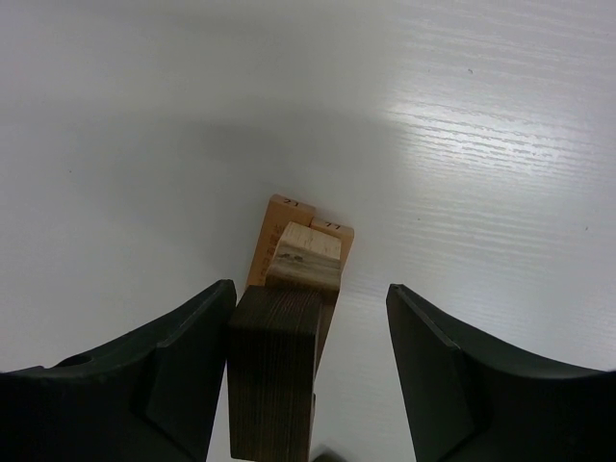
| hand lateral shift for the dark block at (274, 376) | Left: 1 cm. |
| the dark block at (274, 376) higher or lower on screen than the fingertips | Lower. |
